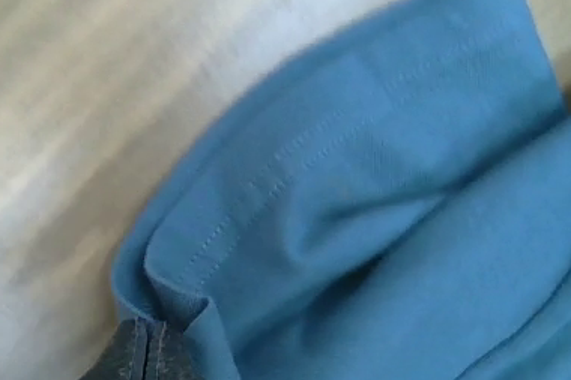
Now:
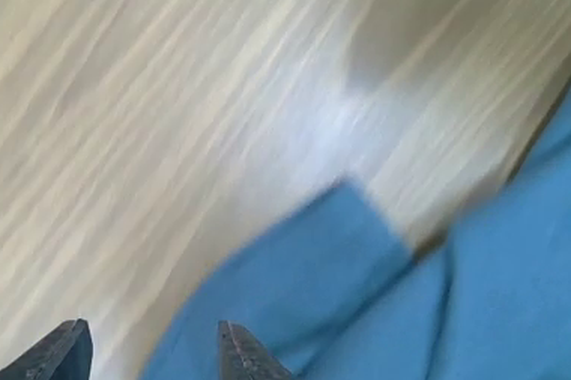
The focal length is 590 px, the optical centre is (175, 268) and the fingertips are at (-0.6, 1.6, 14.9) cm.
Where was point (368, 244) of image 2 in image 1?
[507, 66]
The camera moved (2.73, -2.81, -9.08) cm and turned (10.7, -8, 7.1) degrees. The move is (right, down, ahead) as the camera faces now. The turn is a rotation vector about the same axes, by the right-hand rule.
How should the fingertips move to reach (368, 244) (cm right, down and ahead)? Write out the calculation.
Same point in image 1: (507, 66)
Lens distortion: small
Without the rotation = (507, 66) rotated by (-10.7, 8, -7.1) degrees = (580, 125)
Parallax in x = 580 - 368 = 212 px
Pixels from centre = 580 - 175 = 405 px
Depth = (focal length × move right - pixels from centre × move ahead) / parallax = (590 × 2.73 - 405 × (-9.08)) / 212 = (1610.7 - (-3677.4)) / 212 = 5288.1 / 212 = 24.9 cm
Right of the camera = (x - centre x) × depth / focal length = (368 - 175) × 24.9 / 590 = 8.1 cm
Down from the camera = (y - centre y) × depth / focal length = (244 - 268) × 24.9 / 590 = -1.0 cm
From the fingertips = (right, down, depth) - fingertips = (8.1, -1.0, 24.9) - (-0.6, 1.6, 14.9) = (8.7, -2.6, 10.0) cm
Between the fingers? no
